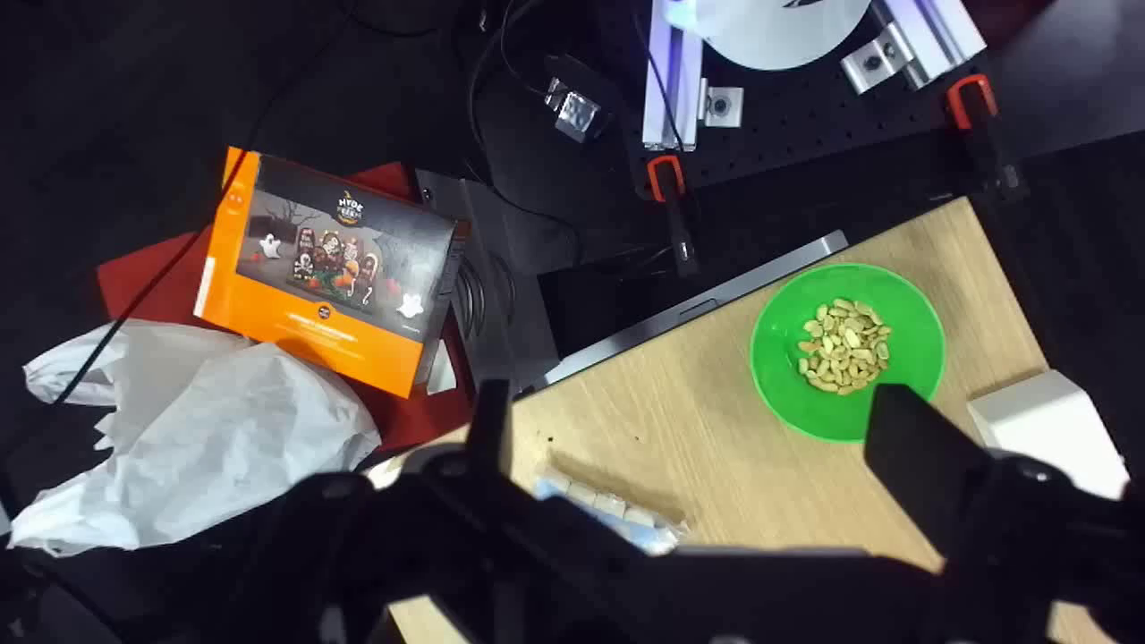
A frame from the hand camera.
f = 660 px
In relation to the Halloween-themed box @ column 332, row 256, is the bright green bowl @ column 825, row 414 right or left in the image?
right
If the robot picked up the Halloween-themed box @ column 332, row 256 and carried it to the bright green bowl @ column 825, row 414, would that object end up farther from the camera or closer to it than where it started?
closer
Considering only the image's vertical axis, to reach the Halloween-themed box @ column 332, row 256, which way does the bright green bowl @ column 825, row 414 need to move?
up
